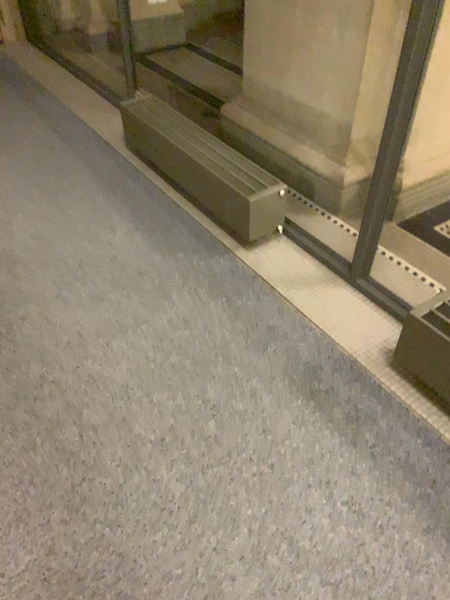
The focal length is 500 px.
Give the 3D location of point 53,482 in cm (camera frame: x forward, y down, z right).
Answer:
(139, 53, -48)

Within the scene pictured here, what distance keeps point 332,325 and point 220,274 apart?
0.51 metres

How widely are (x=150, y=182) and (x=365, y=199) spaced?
4.16ft

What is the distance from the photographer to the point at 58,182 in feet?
8.61

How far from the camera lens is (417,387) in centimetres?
162

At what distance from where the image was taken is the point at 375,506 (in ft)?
4.42

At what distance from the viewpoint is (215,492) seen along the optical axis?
138 cm

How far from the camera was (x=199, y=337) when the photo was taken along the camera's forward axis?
181 cm

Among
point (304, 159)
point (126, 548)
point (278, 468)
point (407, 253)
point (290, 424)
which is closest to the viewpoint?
point (126, 548)

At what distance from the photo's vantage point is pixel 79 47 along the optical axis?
4.28m

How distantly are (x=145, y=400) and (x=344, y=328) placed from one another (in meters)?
0.78

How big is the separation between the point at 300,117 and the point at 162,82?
65.2 inches

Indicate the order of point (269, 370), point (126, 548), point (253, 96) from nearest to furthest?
1. point (126, 548)
2. point (269, 370)
3. point (253, 96)

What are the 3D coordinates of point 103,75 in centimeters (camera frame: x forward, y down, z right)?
(383, -169, -93)

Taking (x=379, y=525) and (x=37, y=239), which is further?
(x=37, y=239)

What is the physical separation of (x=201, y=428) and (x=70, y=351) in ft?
1.87

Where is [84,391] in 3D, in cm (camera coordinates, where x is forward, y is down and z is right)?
(163, 32, -46)

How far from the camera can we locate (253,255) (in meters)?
2.14

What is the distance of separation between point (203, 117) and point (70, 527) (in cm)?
274

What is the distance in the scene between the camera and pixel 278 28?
7.87 feet

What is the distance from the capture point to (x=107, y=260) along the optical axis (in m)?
2.14

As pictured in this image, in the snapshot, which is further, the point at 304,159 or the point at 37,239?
the point at 304,159

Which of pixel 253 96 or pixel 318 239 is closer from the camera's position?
pixel 318 239
